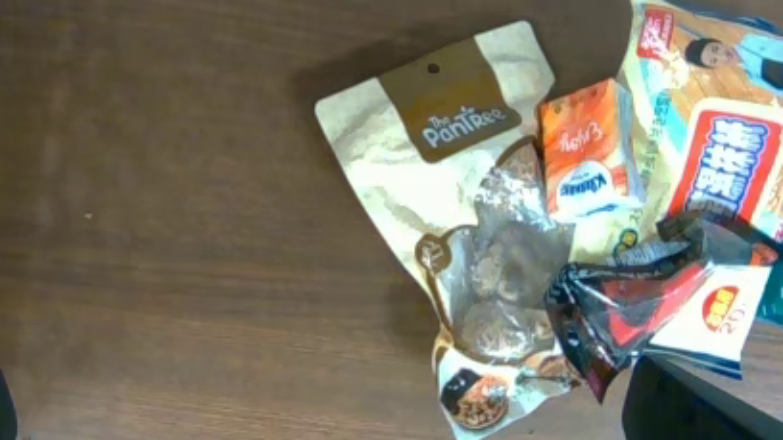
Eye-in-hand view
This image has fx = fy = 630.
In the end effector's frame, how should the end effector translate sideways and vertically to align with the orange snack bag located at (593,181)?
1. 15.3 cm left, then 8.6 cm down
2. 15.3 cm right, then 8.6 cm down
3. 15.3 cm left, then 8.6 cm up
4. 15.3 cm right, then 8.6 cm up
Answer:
2
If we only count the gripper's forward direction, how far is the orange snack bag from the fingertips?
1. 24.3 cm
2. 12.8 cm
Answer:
1
